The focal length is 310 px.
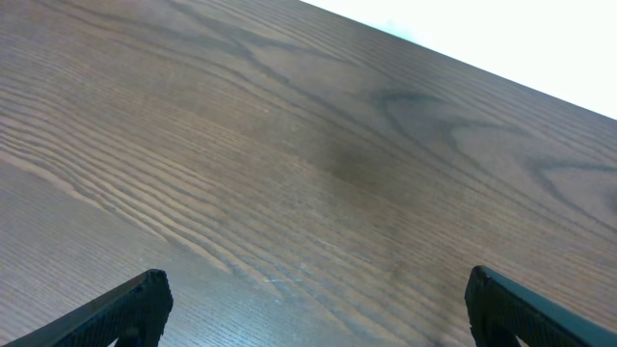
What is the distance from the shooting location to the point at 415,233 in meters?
0.34

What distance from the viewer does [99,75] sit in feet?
1.27

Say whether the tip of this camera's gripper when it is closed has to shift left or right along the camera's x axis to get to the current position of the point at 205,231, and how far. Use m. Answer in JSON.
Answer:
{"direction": "left", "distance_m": 0.112}

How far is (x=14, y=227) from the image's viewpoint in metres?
0.33

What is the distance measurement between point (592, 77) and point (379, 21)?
27.2 cm

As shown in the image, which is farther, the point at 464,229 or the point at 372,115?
the point at 372,115

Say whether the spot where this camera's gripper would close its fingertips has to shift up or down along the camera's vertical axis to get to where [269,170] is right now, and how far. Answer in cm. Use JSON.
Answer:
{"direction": "up", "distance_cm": 3.8}

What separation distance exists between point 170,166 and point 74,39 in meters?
0.23

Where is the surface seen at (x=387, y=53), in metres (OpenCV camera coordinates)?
(0.098, -0.155, 0.402)

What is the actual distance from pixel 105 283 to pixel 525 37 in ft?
1.86

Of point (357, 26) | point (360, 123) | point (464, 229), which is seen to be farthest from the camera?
point (357, 26)

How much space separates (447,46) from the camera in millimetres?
403

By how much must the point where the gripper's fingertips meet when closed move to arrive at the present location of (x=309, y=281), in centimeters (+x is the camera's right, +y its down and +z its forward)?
(0.0, 7.7, 22.6)

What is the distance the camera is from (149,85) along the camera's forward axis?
1.264ft

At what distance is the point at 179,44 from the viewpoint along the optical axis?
403 millimetres

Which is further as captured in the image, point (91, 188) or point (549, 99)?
point (549, 99)

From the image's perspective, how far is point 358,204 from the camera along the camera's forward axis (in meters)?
0.34

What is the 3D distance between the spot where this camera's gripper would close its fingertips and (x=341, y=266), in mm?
242

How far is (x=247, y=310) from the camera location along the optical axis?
0.31 metres

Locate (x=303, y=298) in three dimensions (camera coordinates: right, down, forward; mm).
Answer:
(-8, 126, 317)

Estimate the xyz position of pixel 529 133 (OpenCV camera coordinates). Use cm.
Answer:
(26.2, -4.8, 37.3)

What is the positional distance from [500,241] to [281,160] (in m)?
0.26

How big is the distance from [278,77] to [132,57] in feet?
0.62

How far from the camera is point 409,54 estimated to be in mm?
402

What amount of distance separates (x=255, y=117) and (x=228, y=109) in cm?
3.6

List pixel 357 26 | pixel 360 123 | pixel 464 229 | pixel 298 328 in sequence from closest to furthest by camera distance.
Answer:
pixel 298 328, pixel 464 229, pixel 360 123, pixel 357 26

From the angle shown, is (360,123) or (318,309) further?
(360,123)
